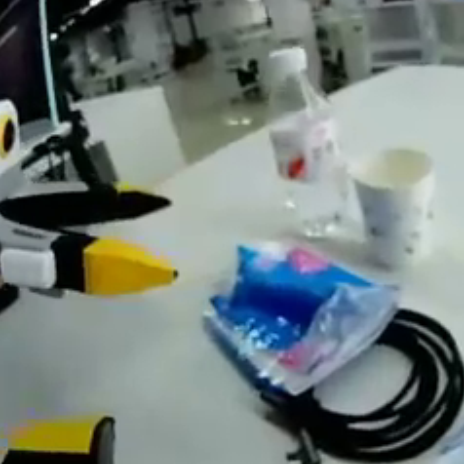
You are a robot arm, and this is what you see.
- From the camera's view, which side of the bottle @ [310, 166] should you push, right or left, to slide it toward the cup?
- left
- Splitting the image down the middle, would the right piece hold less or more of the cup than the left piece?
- more
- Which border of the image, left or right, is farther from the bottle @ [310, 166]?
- left
